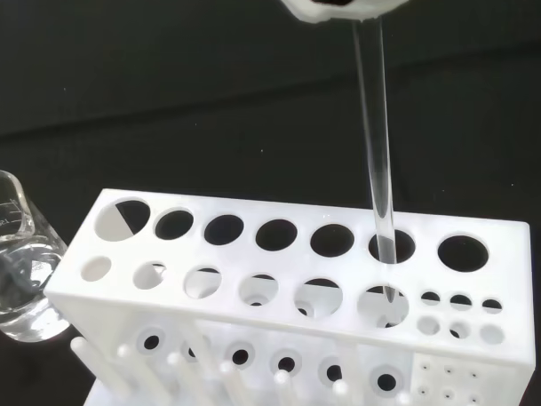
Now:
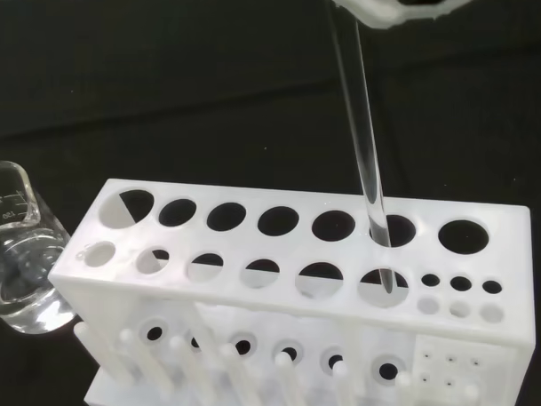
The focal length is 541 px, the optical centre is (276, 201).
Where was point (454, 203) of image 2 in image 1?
[453, 218]
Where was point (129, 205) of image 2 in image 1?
[125, 214]
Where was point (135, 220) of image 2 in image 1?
[132, 231]
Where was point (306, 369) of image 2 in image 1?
[304, 380]
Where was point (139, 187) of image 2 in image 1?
[135, 197]
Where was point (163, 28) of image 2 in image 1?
[157, 24]
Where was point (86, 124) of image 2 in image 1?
[80, 124]
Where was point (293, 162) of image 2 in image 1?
[290, 165]
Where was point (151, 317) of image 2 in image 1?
[147, 326]
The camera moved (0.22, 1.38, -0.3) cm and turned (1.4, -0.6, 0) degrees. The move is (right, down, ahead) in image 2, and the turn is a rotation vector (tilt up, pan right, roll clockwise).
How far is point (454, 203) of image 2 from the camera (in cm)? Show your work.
Match in image 1: (453, 218)
Lens distortion: small
Without the rotation = (453, 218) rotated by (-1.4, 0.6, 0) degrees = (459, 231)
Shift in y = 231 - 203 = 28 px
Pixels from centre = 231 - 201 = 30 px
Depth = (focal length * move down - pixels from centre * move ahead) / shift = (541 * 1.38 - 30 * (-0.3)) / 28 = (746.58 - (-9)) / 28 = 755.58 / 28 = 27.0 cm
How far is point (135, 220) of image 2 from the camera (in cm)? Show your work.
Match in image 1: (132, 231)
Lens distortion: small
Without the rotation = (132, 231) rotated by (-1.4, 0.6, 0) degrees = (138, 244)
Shift in y = 244 - 220 = 24 px
Pixels from centre = 244 - 201 = 43 px
Depth = (focal length * move down - pixels from centre * move ahead) / shift = (541 * 1.38 - 43 * (-0.3)) / 24 = (746.58 - (-12.9)) / 24 = 759.48 / 24 = 31.6 cm
